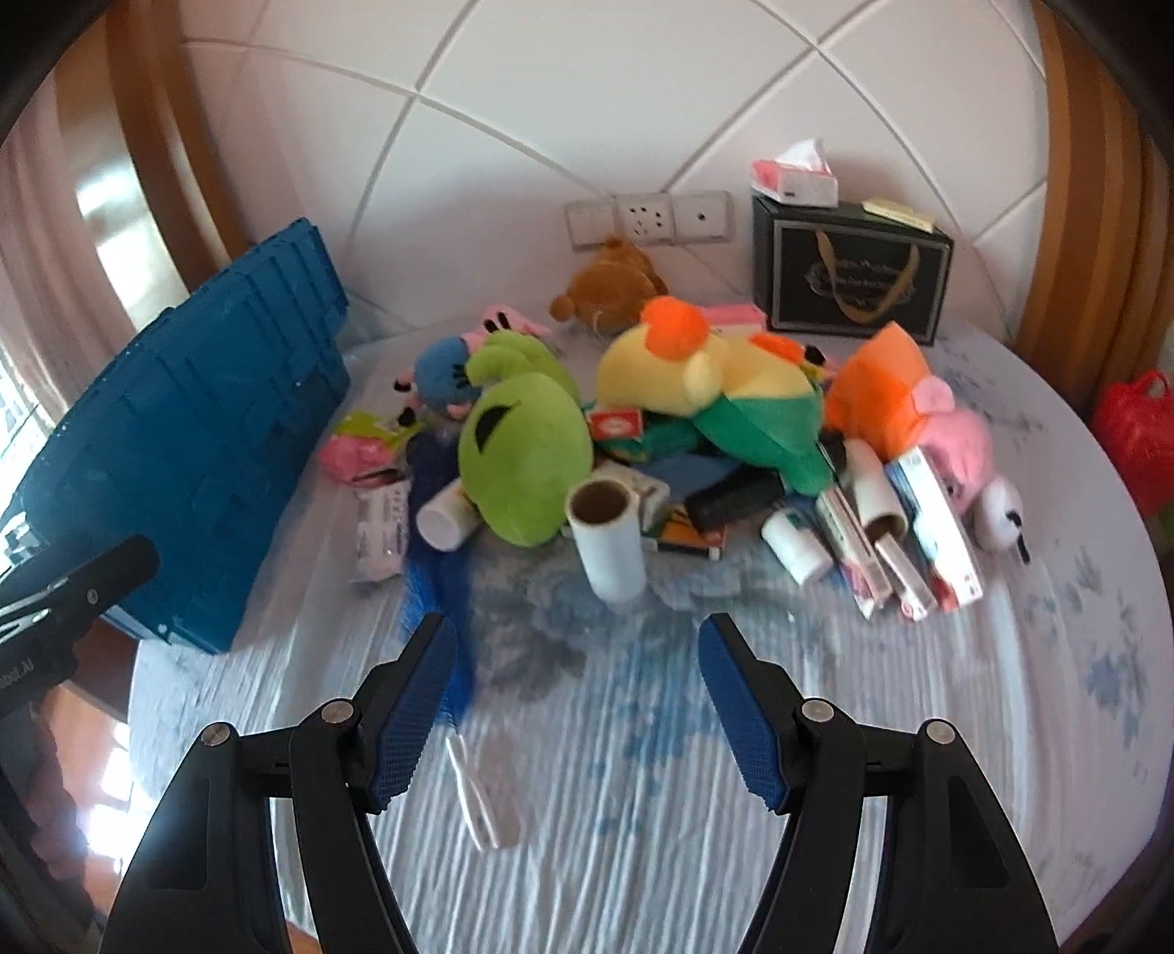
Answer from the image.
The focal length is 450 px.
Question: Now find how far the green frog plush @ <525, 448> is from the yellow-and-green parrot plush @ <720, 387>. Report lengths in mm.
Answer: ~140 mm

Question: The pale striped tablecloth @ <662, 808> is how far from the camera in mm?
Answer: Maybe 241 mm.

Question: What does the cardboard core measure across in mm?
Answer: Somewhere near 44 mm.

Question: Could you estimate how far the yellow-and-green parrot plush @ <720, 387> is from the camera in mm?
Answer: Somewhere near 290 mm.

